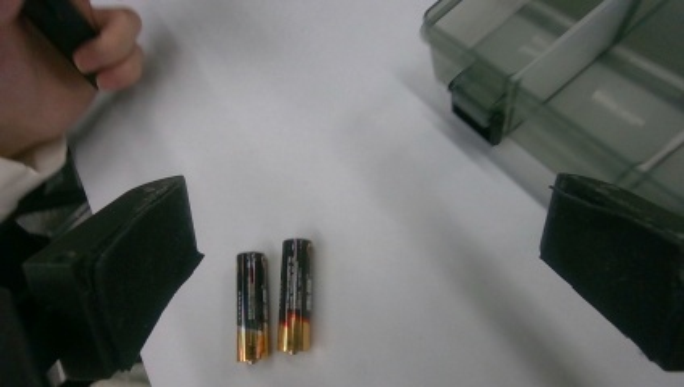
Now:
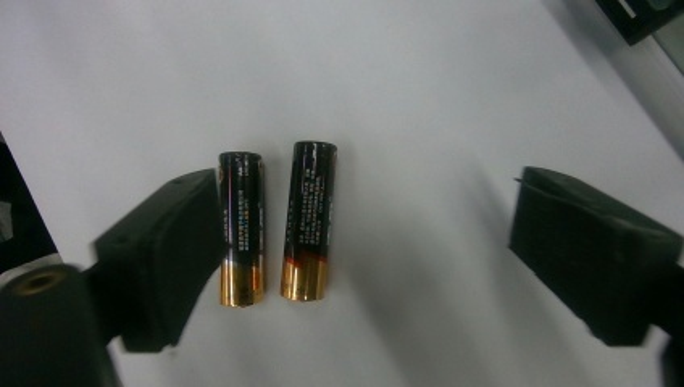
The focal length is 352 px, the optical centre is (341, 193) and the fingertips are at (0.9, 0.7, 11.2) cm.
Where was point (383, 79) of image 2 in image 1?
[340, 192]
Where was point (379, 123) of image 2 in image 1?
[341, 221]
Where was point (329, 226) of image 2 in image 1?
[308, 296]
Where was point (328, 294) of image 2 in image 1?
[314, 349]
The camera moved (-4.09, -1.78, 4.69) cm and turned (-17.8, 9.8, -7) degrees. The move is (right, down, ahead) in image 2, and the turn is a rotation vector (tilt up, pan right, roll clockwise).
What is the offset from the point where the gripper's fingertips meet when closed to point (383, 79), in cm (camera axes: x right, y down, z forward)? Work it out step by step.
Same point in image 1: (340, 192)
Lens distortion: small
Without the rotation = (340, 192) rotated by (17.8, -9.8, 7) degrees = (284, 74)
Disparity in x = 284 - 383 = -99 px
Pixels from centre = 284 - 341 = -57 px
Depth = (focal length × move right - pixels from centre × move ahead) / disparity = (352 × (-4.09) - (-57) × 4.69) / (-99) = (-1439.68 - (-267.33)) / (-99) = -1172.35 / (-99) = 11.8 cm
Right of the camera = (x - centre x) × depth / focal length = (383 - 341) × 11.8 / 352 = 1.4 cm
Down from the camera = (y - centre y) × depth / focal length = (79 - 193) × 11.8 / 352 = -3.8 cm
From the fingertips = (right, down, depth) - fingertips = (1.4, -3.8, 11.8) - (0.9, 0.7, 11.2) = (0.5, -4.5, 0.6) cm
Between the fingers? no
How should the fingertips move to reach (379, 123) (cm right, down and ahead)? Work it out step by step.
Same point in image 1: (341, 221)
Lens distortion: small
Without the rotation = (341, 221) rotated by (17.8, -9.8, 7) degrees = (282, 106)
Disparity in x = 282 - 379 = -97 px
Pixels from centre = 282 - 341 = -59 px
Depth = (focal length × move right - pixels from centre × move ahead) / disparity = (352 × (-4.09) - (-59) × 4.69) / (-97) = (-1439.68 - (-276.71)) / (-97) = -1162.97 / (-97) = 12.0 cm
Right of the camera = (x - centre x) × depth / focal length = (379 - 341) × 12.0 / 352 = 1.3 cm
Down from the camera = (y - centre y) × depth / focal length = (123 - 193) × 12.0 / 352 = -2.4 cm
From the fingertips = (right, down, depth) - fingertips = (1.3, -2.4, 12.0) - (0.9, 0.7, 11.2) = (0.4, -3.1, 0.8) cm
Between the fingers? no
